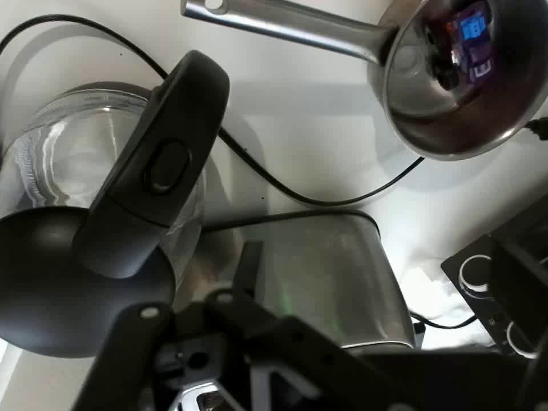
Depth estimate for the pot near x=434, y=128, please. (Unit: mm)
406 millimetres.

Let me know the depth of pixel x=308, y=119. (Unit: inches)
The camera is 16.3 inches from pixel x=308, y=119.

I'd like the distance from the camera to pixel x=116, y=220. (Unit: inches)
Approximately 9.9 inches.

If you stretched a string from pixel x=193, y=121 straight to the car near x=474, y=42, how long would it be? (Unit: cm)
Roughly 25.5 centimetres in a straight line.

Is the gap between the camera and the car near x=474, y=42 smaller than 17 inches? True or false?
True

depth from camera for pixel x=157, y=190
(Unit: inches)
Roughly 9.9 inches.

